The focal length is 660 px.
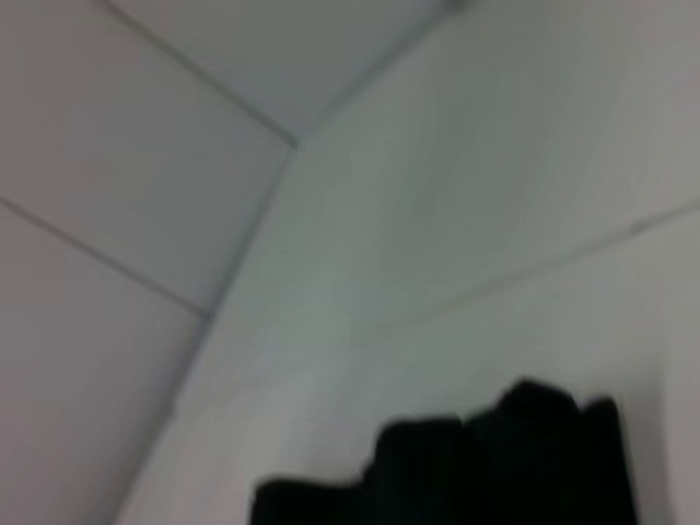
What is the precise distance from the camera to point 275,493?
0.435 metres

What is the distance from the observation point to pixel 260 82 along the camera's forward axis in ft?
3.902

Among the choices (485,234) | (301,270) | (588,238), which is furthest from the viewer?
(301,270)

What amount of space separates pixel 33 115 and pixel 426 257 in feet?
2.337

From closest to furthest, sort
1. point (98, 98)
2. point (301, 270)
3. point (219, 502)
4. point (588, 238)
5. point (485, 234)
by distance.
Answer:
point (588, 238)
point (485, 234)
point (219, 502)
point (301, 270)
point (98, 98)

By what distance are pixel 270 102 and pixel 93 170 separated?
347 millimetres

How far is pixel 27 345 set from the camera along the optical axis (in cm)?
89.7

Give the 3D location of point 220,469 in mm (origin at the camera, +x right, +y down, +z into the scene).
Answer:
(-141, 212, 685)

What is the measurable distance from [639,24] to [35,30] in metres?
0.901

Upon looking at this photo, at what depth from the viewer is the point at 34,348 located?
90.0 centimetres

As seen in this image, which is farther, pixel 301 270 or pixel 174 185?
pixel 174 185

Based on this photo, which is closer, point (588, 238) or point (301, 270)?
point (588, 238)

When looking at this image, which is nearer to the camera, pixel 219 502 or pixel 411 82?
pixel 219 502

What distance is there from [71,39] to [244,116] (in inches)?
12.16

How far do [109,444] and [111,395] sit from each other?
6.7 cm

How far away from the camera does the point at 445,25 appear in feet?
3.228

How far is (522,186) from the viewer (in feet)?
1.755

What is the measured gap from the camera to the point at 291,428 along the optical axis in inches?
23.99

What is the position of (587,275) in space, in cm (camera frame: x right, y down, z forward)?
(14.2, 0.7, 41.0)

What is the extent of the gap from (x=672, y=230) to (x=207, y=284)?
0.832 meters

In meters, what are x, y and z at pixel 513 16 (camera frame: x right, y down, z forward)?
(0.183, -0.290, 0.784)

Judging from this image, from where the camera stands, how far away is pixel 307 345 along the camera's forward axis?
69.2 cm

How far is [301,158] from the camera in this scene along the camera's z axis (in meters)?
1.218
